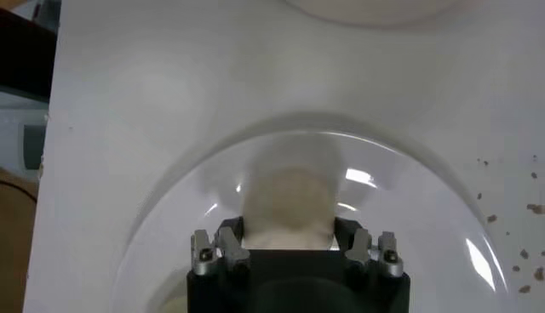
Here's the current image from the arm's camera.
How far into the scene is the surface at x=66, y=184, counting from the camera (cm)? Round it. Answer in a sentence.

That's 25 centimeters.

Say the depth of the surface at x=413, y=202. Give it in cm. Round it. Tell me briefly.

Somewhere near 23 centimeters.

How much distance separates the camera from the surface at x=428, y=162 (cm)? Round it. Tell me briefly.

Depth: 26 centimeters.

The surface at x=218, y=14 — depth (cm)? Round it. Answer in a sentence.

The surface at x=218, y=14 sits about 27 centimeters away.

